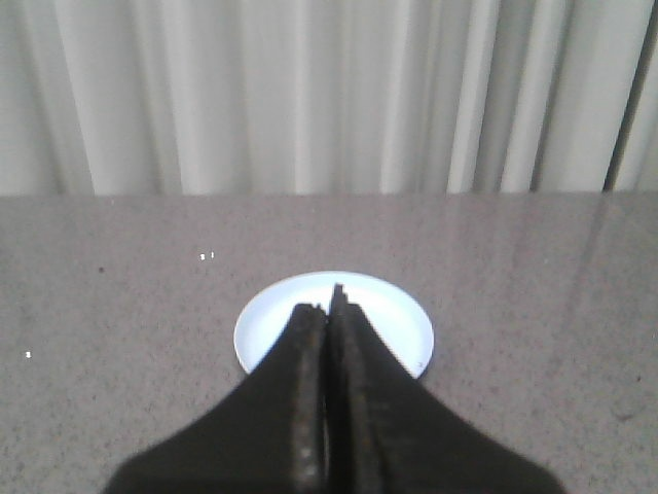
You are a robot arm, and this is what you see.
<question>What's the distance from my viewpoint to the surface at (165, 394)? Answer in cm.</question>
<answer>It's 43.3 cm away.</answer>
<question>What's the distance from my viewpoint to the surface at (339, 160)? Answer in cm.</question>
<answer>It's 77.2 cm away.</answer>
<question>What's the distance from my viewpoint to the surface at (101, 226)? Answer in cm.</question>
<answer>It's 68.7 cm away.</answer>
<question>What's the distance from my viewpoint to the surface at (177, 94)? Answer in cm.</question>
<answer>It's 70.1 cm away.</answer>
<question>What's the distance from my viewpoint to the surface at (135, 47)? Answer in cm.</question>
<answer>It's 69.7 cm away.</answer>
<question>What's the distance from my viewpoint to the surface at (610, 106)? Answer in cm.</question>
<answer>It's 73.7 cm away.</answer>
